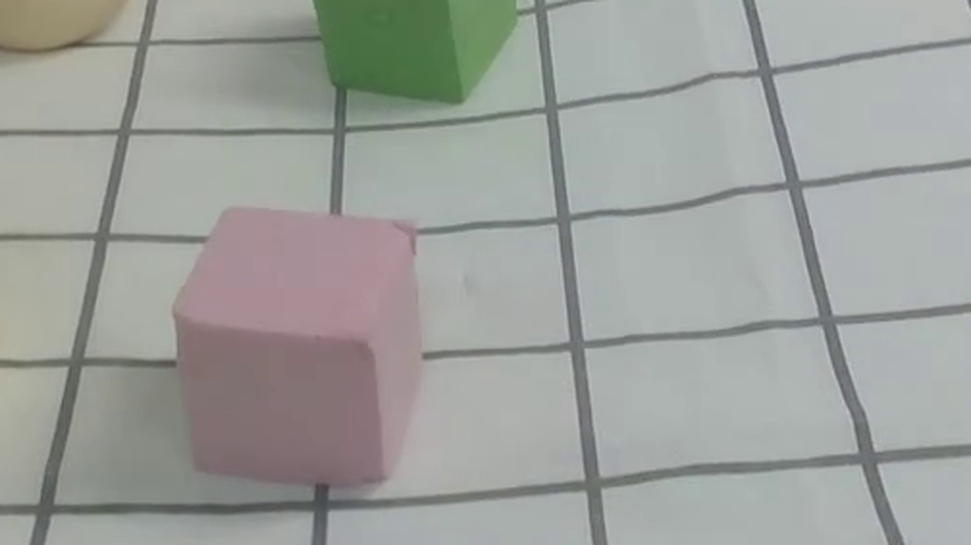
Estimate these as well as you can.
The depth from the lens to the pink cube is 288 mm.
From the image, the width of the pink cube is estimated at 42 mm.
